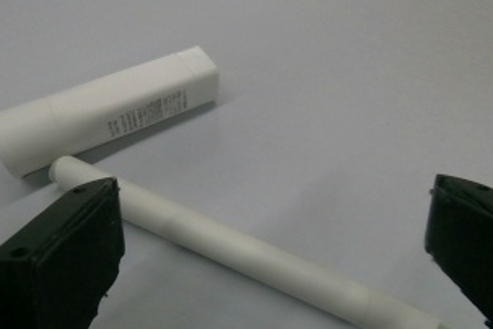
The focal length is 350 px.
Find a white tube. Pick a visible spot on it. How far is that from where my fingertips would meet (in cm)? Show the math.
Where the fingertips would meet: pixel (268, 194), depth ≈ 11.4 cm
White tube: pixel (104, 111), depth ≈ 13.4 cm
Ahead = object depth - fingertip depth = 13.4 - 11.4 = 2.0 cm
Right of the fingertips ≈ -6.0 cm
Down from the fingertips ≈ -3.0 cm
Straight-line distance = √(ahead² + right² + down²) = √(2.0² + (-6.0)² + (-3.0)²) = 7.0 cm
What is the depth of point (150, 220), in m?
0.123
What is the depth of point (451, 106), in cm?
17.8
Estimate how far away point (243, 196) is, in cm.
14.1
